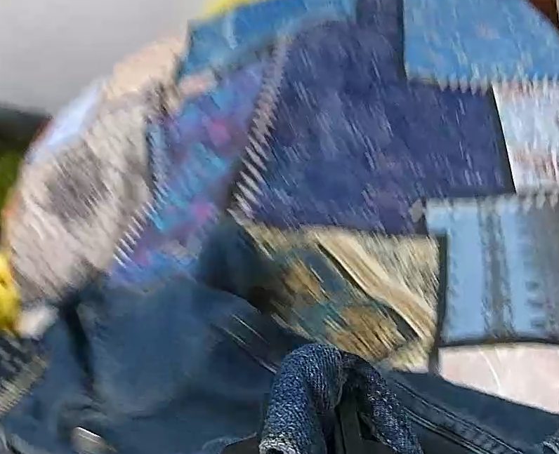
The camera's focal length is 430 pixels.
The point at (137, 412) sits 20 cm from the camera.
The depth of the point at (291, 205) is 33 cm.
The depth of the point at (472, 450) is 13 cm.
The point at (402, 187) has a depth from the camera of 32 cm.
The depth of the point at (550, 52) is 37 cm.
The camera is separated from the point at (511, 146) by 31 cm.
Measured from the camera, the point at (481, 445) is 13 cm away.
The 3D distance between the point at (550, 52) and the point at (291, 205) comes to 33 cm.
